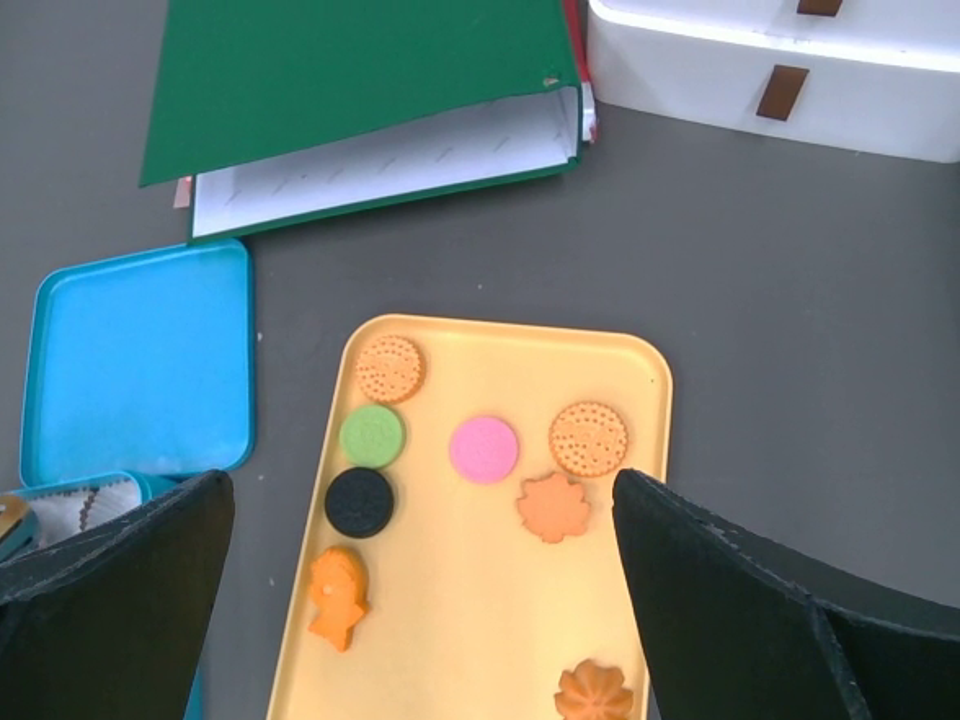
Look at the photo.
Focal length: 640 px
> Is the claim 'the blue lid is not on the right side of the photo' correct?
yes
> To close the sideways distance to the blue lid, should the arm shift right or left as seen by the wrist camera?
left
